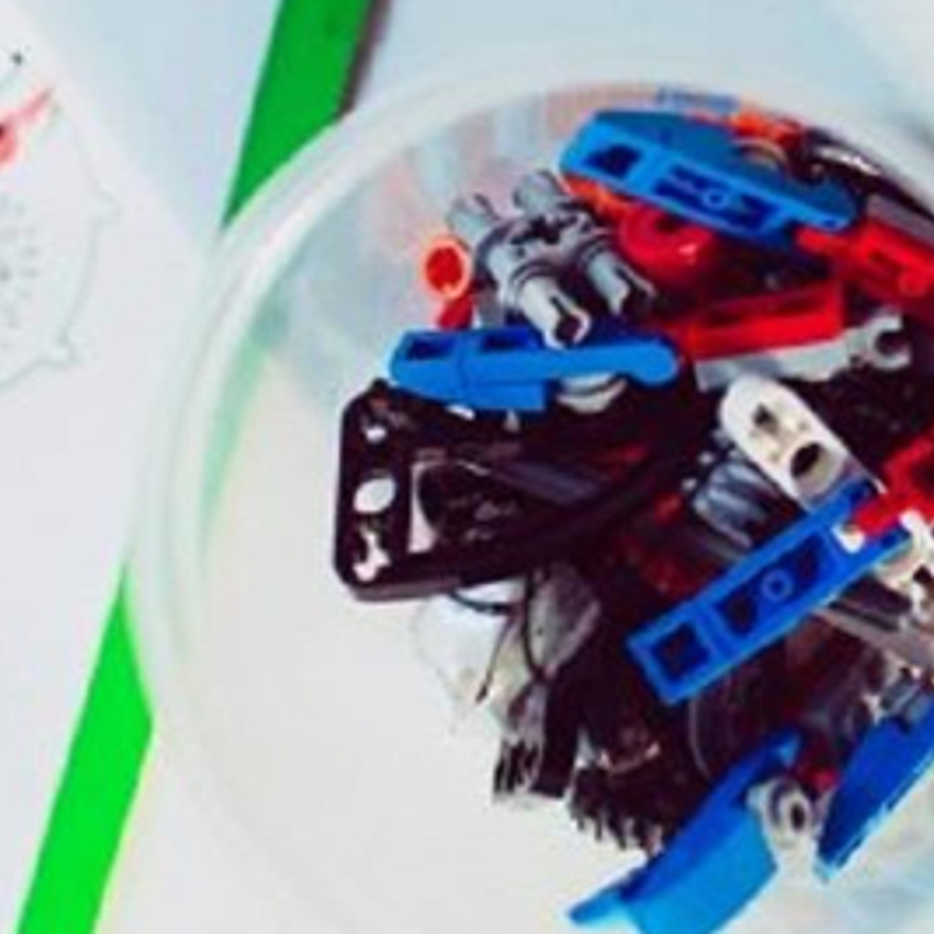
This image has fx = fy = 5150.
The blue lego brick located at (701, 176) — real length? Measure in cm. Answer in a sentence.
Measured along its longest side, the blue lego brick located at (701, 176) is about 3.0 cm.

Estimate the distance from the camera to the red lego brick located at (904, 271). Measure in cm. Answer in a sentence.
Measured from the camera, the red lego brick located at (904, 271) is 54.5 cm away.

Let's figure out how wide the blue lego brick located at (701, 176) is. Measure in cm. Answer in a sentence.
In reality, the blue lego brick located at (701, 176) is 1.0 cm wide.

